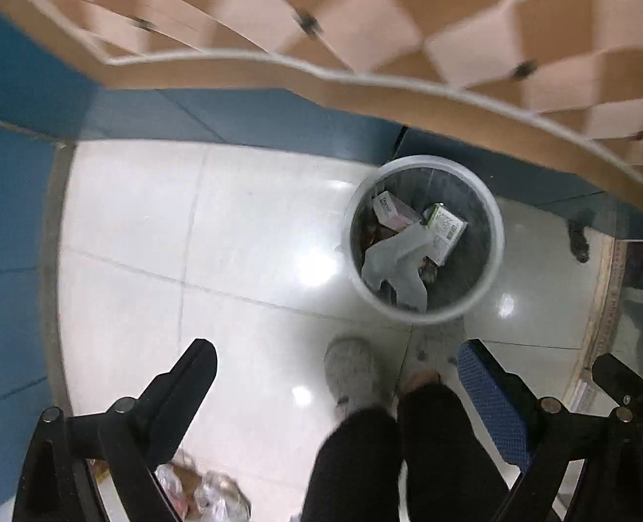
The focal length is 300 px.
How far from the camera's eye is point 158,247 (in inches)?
26.92

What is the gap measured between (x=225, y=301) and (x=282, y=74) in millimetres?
545

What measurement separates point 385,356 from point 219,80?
1.969ft

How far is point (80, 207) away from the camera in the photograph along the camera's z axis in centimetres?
71.4

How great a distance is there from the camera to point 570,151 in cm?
20.5

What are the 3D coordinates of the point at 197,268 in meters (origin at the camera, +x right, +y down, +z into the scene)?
(-0.289, 0.019, 0.673)

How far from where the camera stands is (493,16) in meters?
0.108

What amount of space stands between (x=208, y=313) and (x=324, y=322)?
0.891 ft

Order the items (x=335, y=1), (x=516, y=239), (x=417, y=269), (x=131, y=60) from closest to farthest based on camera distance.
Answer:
(x=335, y=1) < (x=131, y=60) < (x=417, y=269) < (x=516, y=239)

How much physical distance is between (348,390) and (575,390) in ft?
2.276

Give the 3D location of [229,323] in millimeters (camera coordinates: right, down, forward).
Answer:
(-211, 144, 671)

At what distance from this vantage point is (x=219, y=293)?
67.1cm

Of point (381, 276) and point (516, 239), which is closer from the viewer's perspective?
point (381, 276)

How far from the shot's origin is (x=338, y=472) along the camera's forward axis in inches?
13.32

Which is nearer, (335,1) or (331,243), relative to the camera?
(335,1)

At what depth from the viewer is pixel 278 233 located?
0.647m

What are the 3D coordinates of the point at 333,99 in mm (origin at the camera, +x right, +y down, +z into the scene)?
(10, -147, 250)

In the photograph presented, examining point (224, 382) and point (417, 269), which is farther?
point (224, 382)

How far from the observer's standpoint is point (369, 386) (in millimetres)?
545

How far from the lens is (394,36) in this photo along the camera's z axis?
0.500 feet

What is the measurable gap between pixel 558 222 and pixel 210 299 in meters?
0.865

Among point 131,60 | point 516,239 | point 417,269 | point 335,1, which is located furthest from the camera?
point 516,239

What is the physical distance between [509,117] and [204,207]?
63.2cm
